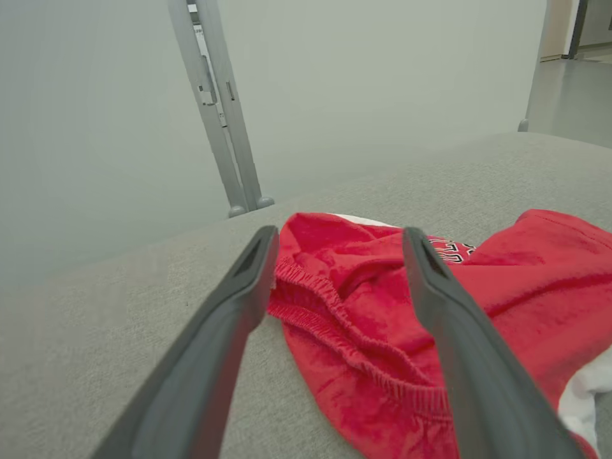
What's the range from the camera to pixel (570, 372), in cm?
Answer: Approx. 17.1 cm.
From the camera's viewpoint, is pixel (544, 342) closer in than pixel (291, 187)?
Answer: Yes.
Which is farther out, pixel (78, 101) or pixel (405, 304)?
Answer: Pixel (78, 101).
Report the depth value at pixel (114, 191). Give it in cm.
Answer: Approx. 61.9 cm.
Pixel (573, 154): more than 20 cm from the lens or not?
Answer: Yes.
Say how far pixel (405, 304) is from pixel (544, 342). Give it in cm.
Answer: Approx. 9.0 cm.
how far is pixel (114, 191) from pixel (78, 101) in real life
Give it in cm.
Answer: Approx. 16.8 cm.
